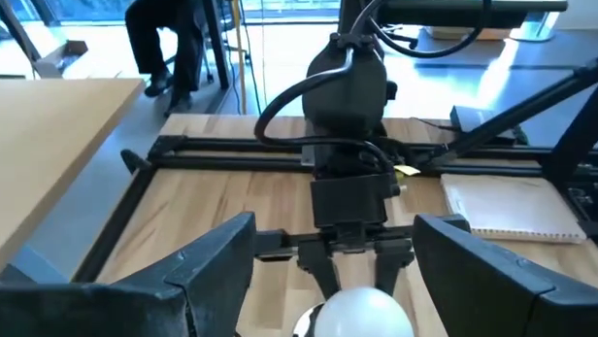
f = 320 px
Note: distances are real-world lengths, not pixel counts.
Straight-line distance, the point at (118, 21) to the point at (249, 71): 6.1 feet.
A string stretched from the point at (25, 25) to the point at (110, 70) would measure 5.8 feet.
The z-distance from the camera to the point at (25, 25) is 10.9 feet.
From the lens, the point at (118, 21) is about 10.8 feet away.
